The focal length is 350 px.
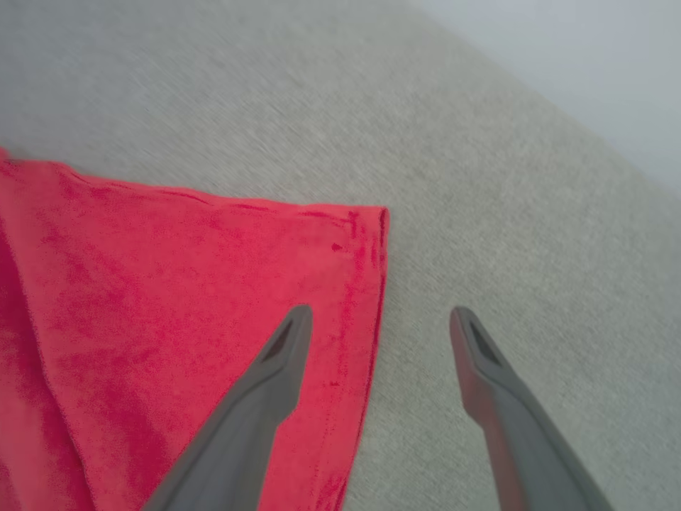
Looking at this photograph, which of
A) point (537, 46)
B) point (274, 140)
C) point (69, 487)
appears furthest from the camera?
point (537, 46)

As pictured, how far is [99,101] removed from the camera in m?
0.25

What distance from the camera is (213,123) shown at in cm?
24.2

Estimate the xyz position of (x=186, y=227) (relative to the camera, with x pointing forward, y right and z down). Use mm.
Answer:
(216, -89, -16)

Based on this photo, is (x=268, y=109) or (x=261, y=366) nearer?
(x=261, y=366)

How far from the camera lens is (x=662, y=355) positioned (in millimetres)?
202

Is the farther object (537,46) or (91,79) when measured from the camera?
(537,46)

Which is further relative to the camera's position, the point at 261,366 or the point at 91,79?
the point at 91,79

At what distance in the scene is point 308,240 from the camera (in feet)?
0.71

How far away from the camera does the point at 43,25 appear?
0.880ft

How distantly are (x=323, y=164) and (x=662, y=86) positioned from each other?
361 millimetres

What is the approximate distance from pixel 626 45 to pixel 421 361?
0.38 m

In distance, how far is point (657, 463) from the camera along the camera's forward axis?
0.597 feet

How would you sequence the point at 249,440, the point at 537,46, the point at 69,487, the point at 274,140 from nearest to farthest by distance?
the point at 249,440, the point at 69,487, the point at 274,140, the point at 537,46

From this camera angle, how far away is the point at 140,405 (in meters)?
0.18

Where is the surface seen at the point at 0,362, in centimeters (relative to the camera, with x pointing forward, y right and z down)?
(18.0, -16.8, 5.3)

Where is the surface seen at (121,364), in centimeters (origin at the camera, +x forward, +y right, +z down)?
(18.4, -11.1, 5.6)

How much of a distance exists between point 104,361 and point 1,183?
120 mm

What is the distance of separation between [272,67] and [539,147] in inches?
7.87

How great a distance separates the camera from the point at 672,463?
18.2 cm

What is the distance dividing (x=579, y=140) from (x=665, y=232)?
0.09 metres

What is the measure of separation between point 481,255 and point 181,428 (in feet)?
0.64

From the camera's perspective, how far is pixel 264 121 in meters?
0.24
